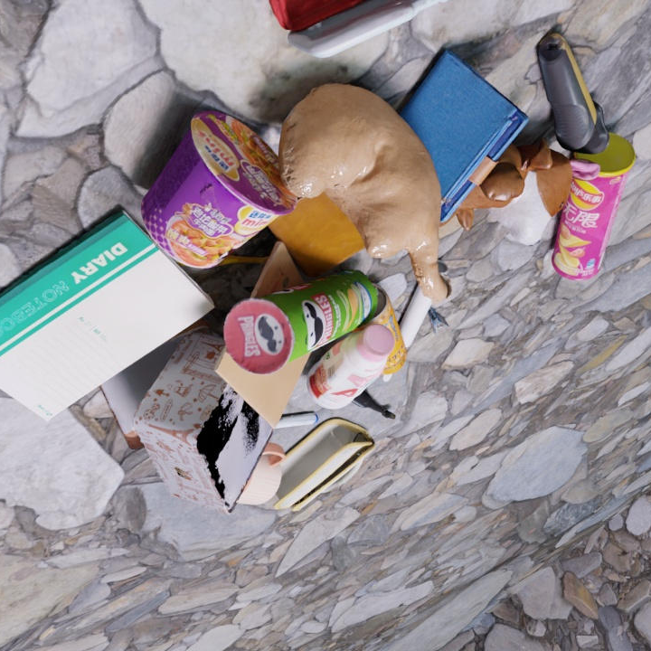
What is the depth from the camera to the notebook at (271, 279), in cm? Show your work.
Edges: (279, 242), (273, 426)
Actual span across the line of sight: about 20.0 cm
Span in the image = sqrt((279 - 273)^2 + (426 - 242)^2) = 184 px
Focal length: about 830 px
Depth = focal length * actual span / span in the image = 830 * 20.0 / 184 = 90.2 cm
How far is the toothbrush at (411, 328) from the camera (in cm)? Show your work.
Edges: (439, 261), (386, 381)
Actual span across the line of sight: about 17.5 cm
Span in the image = sqrt((439 - 386)^2 + (381 - 261)^2) = 131 px
Depth = focal length * actual span / span in the image = 830 * 17.5 / 131 = 110.9 cm
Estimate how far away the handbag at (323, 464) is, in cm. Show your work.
Edges: (273, 507), (366, 429)
Actual span across the line of sight: about 18.7 cm
Span in the image = sqrt((366 - 273)^2 + (507 - 429)^2) = 121 px
Depth = focal length * actual span / span in the image = 830 * 18.7 / 121 = 128.3 cm
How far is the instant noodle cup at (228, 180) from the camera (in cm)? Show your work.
Edges: (156, 243), (265, 142)
Actual span across the line of sight: about 12.7 cm
Span in the image = sqrt((265 - 156)^2 + (243 - 142)^2) = 149 px
Depth = focal length * actual span / span in the image = 830 * 12.7 / 149 = 70.7 cm
